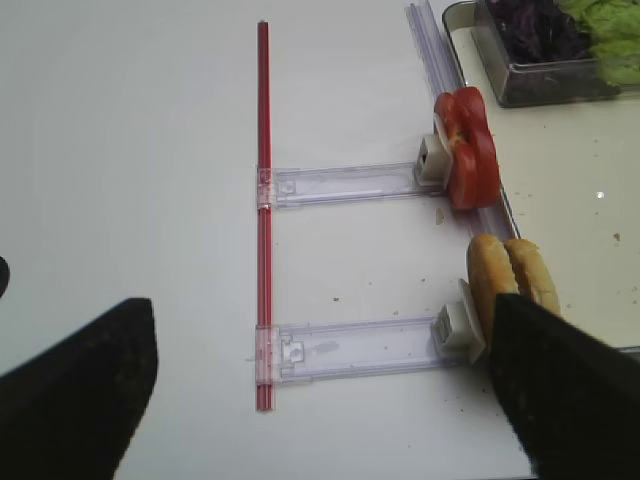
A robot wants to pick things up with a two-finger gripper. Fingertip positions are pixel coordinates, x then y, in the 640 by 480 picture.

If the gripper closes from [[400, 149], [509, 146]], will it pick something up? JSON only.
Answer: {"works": true}

